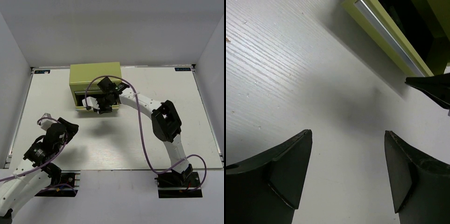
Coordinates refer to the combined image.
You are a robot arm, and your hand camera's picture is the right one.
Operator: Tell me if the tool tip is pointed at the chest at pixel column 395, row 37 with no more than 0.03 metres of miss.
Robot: no
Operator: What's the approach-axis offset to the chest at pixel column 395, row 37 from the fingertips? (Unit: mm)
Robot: around 168 millimetres
